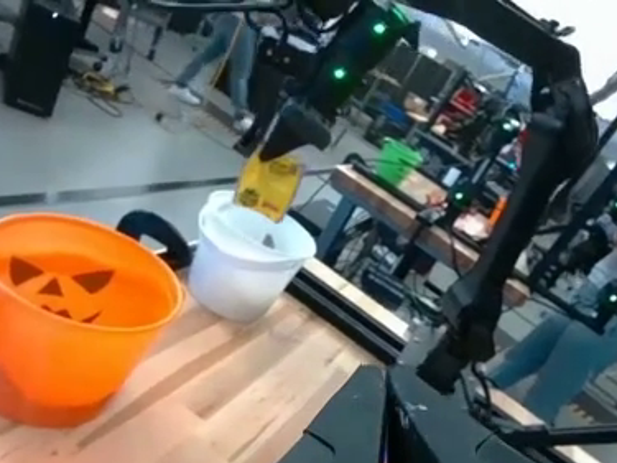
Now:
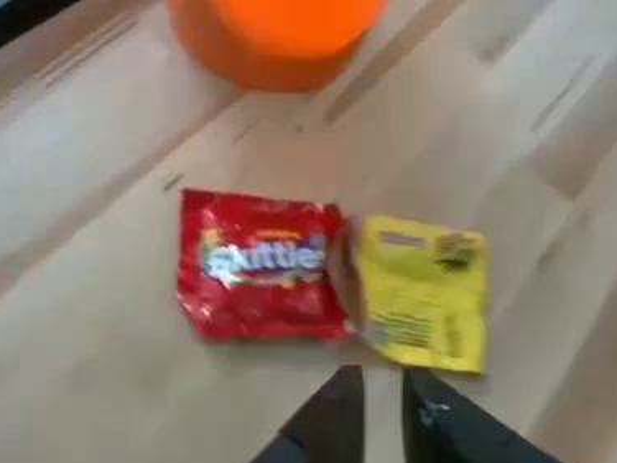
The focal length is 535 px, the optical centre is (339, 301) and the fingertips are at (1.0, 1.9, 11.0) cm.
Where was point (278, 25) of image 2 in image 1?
[51, 384]
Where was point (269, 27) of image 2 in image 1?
[44, 385]
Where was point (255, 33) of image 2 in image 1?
[33, 387]
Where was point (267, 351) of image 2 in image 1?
out of view
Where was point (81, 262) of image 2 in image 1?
out of view
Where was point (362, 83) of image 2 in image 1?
[108, 426]
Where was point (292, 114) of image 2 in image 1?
[50, 443]
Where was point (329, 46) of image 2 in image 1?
[85, 400]
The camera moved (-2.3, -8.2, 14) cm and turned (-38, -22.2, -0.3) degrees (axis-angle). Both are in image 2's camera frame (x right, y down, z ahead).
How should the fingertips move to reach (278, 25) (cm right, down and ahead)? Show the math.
In image 1: (51, 384)
Lens distortion: small, but the parallax is too slight for a reliable depth
Depth by eye: about 23.9 cm
Right of the camera = (x - centre x) * depth / focal length = (278 - 339) * 23.9 / 535 = -2.7 cm
Down from the camera = (y - centre y) * depth / focal length = (25 - 301) * 23.9 / 535 = -12.3 cm
Offset = (right, down, depth) - fingertips = (-2.7, -12.3, 23.9) - (1.0, 1.9, 11.0) = (-3.7, -14.2, 12.9) cm
Between the fingers? no
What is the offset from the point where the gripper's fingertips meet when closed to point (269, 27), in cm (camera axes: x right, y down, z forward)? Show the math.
In image 1: (44, 385)
Lens distortion: small, but the parallax is too slight for a reliable depth
Depth by eye: about 24.0 cm
Right of the camera = (x - centre x) * depth / focal length = (269 - 339) * 24.0 / 535 = -3.1 cm
Down from the camera = (y - centre y) * depth / focal length = (27 - 301) * 24.0 / 535 = -12.3 cm
Offset = (right, down, depth) - fingertips = (-3.1, -12.3, 24.0) - (1.0, 1.9, 11.0) = (-4.1, -14.2, 13.0) cm
Between the fingers? no
